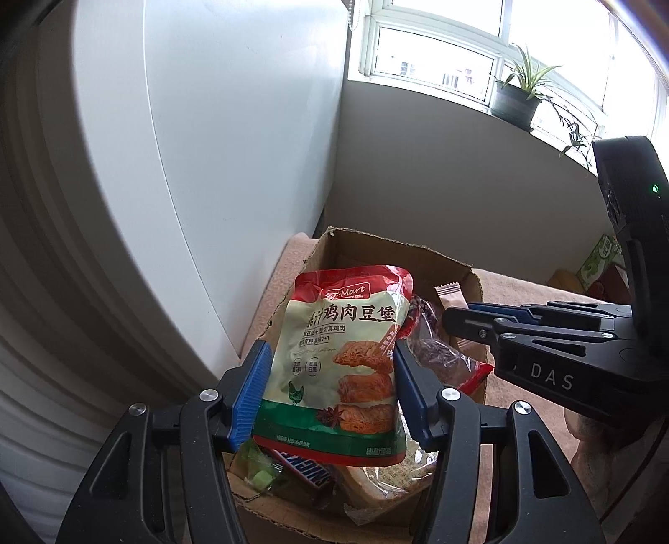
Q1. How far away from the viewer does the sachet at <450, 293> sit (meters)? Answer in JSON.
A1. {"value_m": 0.170}

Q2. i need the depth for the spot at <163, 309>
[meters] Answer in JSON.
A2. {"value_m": 0.106}

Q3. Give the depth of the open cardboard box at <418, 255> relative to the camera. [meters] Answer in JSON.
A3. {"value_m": 0.256}

